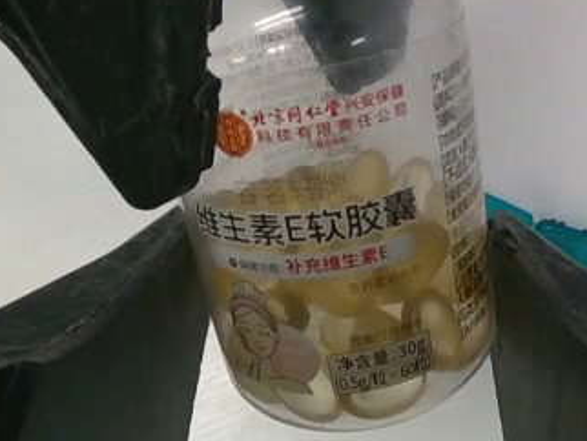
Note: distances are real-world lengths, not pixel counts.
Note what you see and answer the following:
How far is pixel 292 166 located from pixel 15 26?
0.040 meters

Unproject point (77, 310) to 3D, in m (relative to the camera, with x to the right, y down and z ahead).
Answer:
(-0.027, 0.011, 0.094)

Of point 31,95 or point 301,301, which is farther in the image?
point 31,95

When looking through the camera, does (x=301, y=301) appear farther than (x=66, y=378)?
Yes

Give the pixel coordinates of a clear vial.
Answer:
(330, 119)

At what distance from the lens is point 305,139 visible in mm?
95

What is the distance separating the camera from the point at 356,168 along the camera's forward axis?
9.6 centimetres

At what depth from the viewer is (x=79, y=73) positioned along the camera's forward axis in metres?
0.093

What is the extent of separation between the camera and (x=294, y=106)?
93 millimetres

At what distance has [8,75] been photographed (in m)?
0.437

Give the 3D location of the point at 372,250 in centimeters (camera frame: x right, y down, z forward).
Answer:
(1.1, 0.4, 10.1)

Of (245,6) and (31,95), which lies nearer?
(245,6)

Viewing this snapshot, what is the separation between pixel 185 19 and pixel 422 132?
0.036m

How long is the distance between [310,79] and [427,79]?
17 mm

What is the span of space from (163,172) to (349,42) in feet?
0.098

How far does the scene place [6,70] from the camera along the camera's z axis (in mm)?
438

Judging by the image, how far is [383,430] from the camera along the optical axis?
388 mm

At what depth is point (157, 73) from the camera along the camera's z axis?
0.086m
